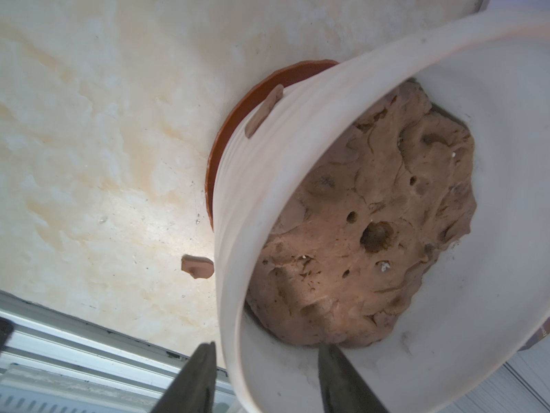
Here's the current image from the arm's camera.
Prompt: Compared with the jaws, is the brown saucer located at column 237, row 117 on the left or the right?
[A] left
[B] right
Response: [A]

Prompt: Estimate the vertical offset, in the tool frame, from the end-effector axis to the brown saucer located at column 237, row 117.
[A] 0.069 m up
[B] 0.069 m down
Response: [A]

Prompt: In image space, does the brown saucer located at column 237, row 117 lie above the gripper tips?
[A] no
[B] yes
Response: [B]

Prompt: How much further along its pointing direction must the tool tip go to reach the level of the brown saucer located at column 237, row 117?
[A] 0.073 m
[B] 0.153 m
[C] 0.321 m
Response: [B]

